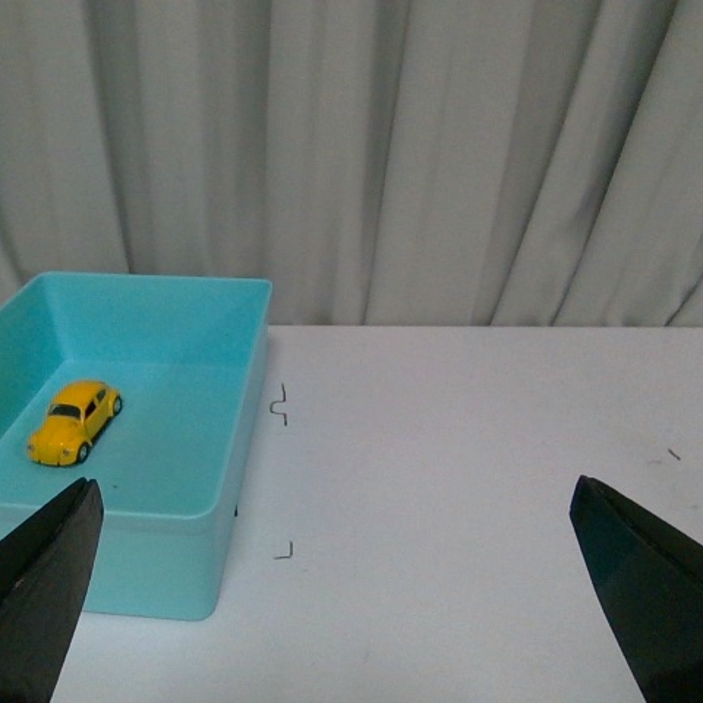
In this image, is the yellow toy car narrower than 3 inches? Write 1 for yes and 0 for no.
1

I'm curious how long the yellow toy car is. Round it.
That's around 3 inches.

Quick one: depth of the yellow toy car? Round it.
Approximately 19 inches.

